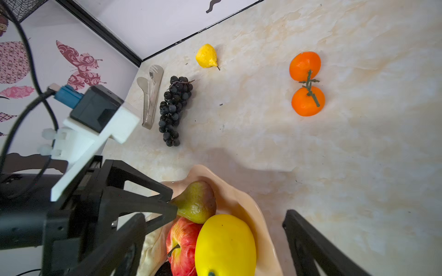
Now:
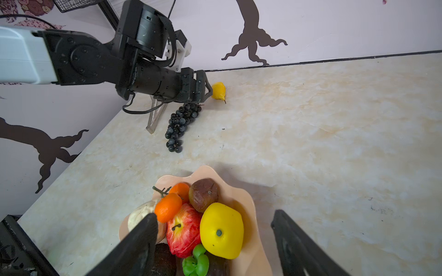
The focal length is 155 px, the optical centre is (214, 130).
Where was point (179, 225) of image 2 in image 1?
[178, 246]
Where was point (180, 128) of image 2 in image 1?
[173, 117]
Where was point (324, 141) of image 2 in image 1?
[365, 87]
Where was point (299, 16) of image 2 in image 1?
out of view
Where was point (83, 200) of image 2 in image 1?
hidden
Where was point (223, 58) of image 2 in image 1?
[208, 10]
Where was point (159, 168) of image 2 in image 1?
[162, 166]
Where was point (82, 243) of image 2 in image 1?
hidden
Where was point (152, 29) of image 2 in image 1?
moved
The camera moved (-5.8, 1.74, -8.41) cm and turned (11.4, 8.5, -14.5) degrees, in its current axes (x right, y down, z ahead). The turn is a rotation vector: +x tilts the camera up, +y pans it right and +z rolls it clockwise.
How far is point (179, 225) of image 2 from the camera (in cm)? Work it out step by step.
Match in image 1: (178, 246)
Lens distortion: small, but non-square pixels can throw off triangulation
Depth by eye ≈ 24.2 cm
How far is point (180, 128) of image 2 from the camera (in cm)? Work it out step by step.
Match in image 1: (173, 117)
Lens distortion: small
Without the rotation = (173, 117) rotated by (-11.4, -8.5, 14.5) degrees = (148, 134)
Shift in x = 148 − 180 = -32 px
Pixels from centre = 148 − 214 = -66 px
Depth = (focal length × move right − pixels from centre × move ahead) / shift = (155 × (-5.8) − (-66) × (-8.41)) / (-32) = (-899 − 555.06) / (-32) = -1454.06 / (-32) = 45.4 cm
